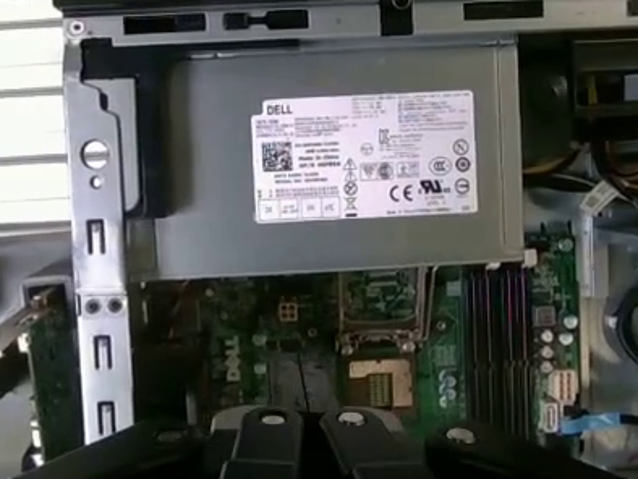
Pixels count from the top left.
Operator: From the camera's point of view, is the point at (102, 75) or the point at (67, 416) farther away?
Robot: the point at (67, 416)
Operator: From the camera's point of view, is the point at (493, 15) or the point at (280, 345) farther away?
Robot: the point at (280, 345)
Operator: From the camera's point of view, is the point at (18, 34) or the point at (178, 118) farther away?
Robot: the point at (18, 34)
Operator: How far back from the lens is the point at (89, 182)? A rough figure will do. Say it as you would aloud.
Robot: twenty centimetres
